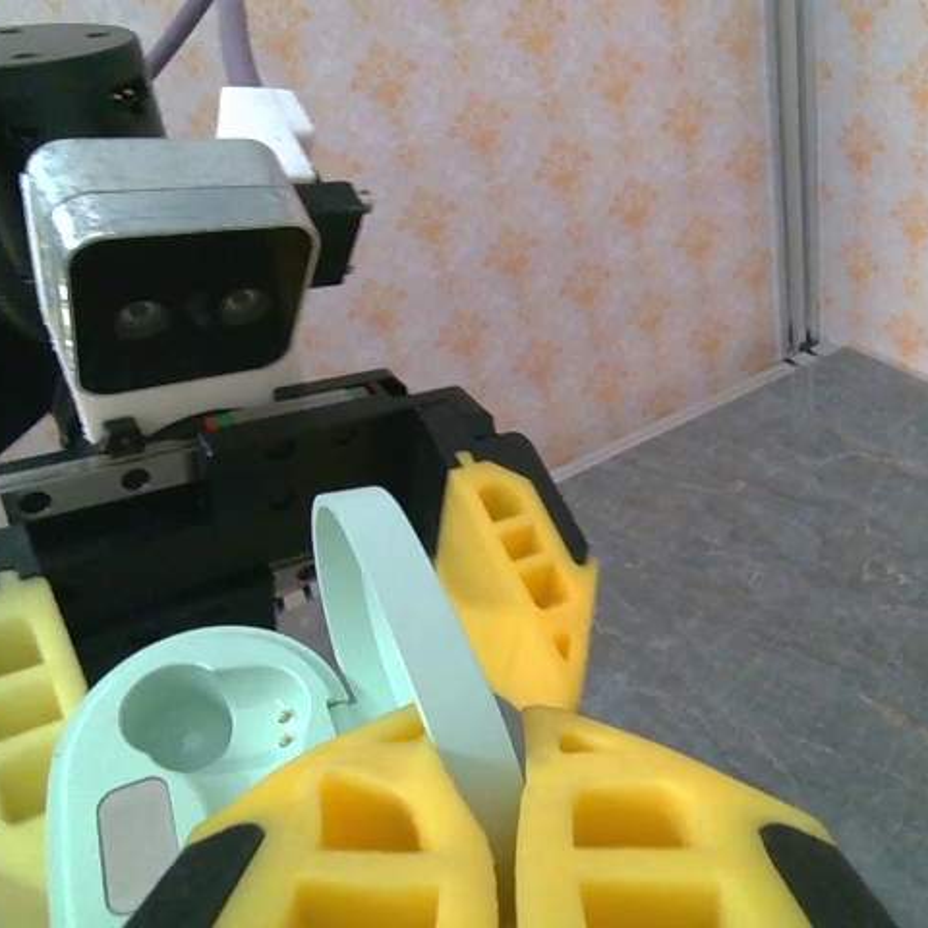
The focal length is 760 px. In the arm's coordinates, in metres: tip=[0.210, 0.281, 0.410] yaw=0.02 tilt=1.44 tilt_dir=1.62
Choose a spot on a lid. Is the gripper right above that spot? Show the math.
Lid: pixel (399, 638)
Going straight down, the gripper lands at: (511, 741)
Gap right in the picture ≈ -0.008 m
Gap up in the picture ≈ 0.000 m
Picture right, in the arm's axes = (cos(yaw), sin(yaw)) = (cos(0.02), sin(0.02)) = (1.000, 0.020)
Picture up, in the arm's axes = (-sin(yaw), cos(yaw)) = (-0.020, 1.000)
Move = gap right × picture right + gap up × picture up = -0.008 × (1.000, 0.020) + 0.000 × (-0.020, 1.000) = (-0.008, 0.000) m
New position = tip + move = (0.210, 0.281) + (-0.008, 0.000) = (0.202, 0.281) m
Length of the move = √((-0.008)² + 0.000²) = 0.008 m
Lined up (within 0.02 m)? 0.008 < 0.02, so yes
